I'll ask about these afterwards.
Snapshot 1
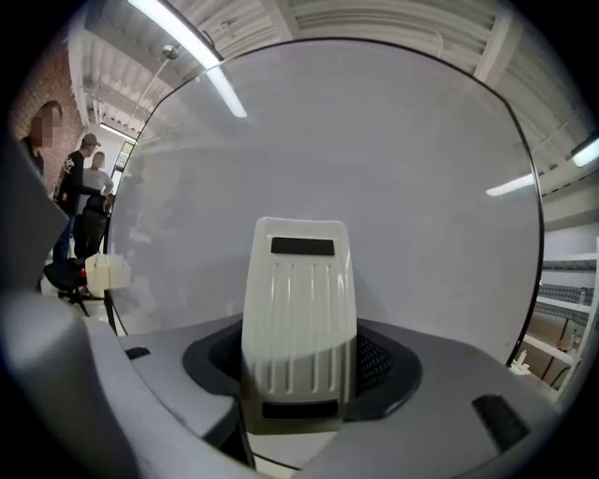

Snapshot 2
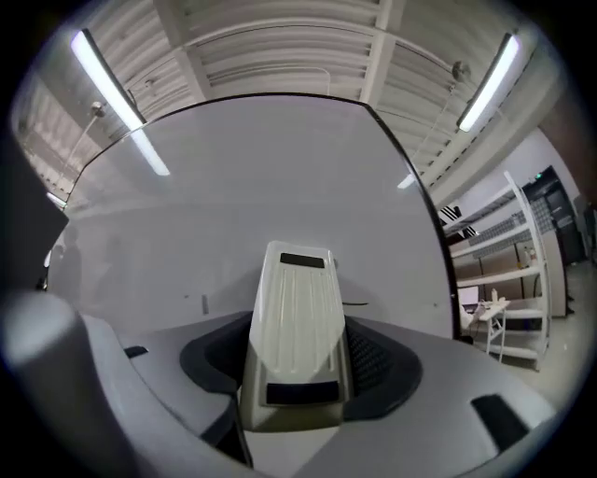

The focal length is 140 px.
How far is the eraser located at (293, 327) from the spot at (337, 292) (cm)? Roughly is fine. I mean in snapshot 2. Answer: 4 cm.
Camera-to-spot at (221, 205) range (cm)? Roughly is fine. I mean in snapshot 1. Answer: 13 cm.
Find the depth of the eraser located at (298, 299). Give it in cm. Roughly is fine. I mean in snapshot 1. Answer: 8 cm.
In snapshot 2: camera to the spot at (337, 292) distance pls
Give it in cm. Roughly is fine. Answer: 9 cm.
